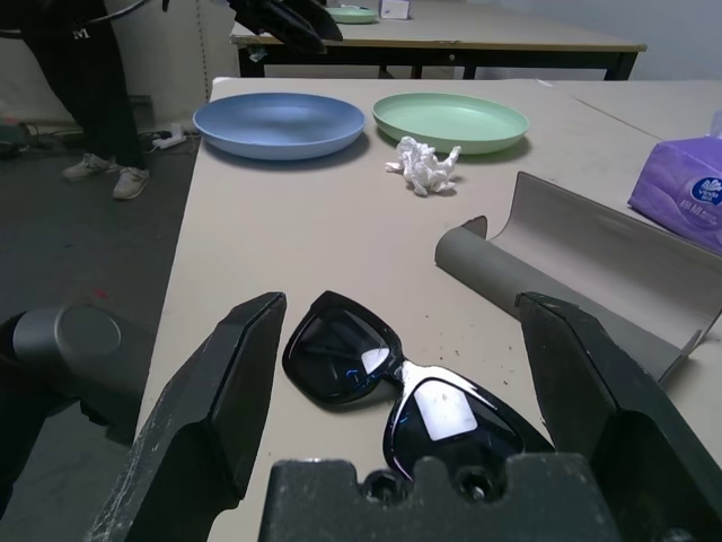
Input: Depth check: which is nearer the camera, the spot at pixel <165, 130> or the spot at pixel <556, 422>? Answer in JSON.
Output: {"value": "spot at pixel <556, 422>"}
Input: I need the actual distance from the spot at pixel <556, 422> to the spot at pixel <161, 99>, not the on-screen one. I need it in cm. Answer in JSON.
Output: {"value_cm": 254}
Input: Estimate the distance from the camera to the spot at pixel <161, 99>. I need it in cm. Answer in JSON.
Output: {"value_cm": 224}
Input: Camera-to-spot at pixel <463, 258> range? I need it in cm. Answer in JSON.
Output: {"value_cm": 29}
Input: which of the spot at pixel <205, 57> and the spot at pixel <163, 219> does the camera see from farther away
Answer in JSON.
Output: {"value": "spot at pixel <205, 57>"}
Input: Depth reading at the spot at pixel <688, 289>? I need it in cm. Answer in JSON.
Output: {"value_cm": 26}
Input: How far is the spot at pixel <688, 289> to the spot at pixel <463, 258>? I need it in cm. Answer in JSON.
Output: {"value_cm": 13}
